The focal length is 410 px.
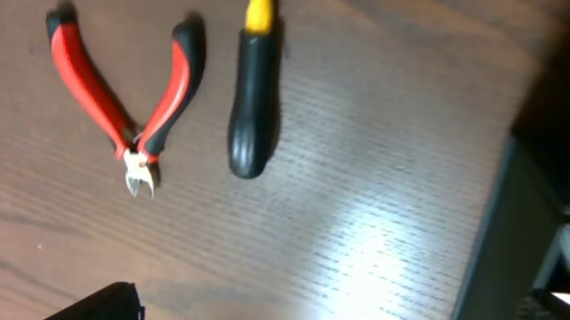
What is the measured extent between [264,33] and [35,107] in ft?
0.53

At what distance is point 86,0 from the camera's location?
22.9 centimetres

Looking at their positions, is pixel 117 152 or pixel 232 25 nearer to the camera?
pixel 232 25

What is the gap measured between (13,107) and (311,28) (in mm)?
196

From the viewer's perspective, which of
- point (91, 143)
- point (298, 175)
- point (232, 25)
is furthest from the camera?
point (91, 143)

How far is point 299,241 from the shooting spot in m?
0.25

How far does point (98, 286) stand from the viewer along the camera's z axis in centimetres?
31.8

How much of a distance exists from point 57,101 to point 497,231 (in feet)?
0.85

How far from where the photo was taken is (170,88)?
219mm

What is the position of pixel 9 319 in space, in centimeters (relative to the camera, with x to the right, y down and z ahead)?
(-22.9, 13.4, 36.4)

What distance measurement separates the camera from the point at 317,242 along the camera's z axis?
249 mm

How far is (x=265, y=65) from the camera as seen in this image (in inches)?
7.86

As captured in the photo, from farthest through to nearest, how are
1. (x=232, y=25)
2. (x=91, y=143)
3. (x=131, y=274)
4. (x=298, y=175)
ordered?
(x=131, y=274)
(x=91, y=143)
(x=298, y=175)
(x=232, y=25)

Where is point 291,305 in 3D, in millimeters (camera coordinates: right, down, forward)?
(5, 98, 275)

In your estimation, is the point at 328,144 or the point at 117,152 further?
the point at 117,152

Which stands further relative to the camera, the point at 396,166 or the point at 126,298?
the point at 396,166

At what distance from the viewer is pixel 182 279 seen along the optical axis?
292 millimetres

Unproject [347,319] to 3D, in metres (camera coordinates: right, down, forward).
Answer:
(0.042, 0.106, 0.267)

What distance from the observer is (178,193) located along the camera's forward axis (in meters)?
0.26

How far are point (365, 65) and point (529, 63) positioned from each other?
0.08m

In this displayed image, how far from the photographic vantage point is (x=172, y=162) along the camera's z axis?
0.26 metres

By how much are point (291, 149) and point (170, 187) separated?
85 mm

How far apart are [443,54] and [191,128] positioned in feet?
0.47
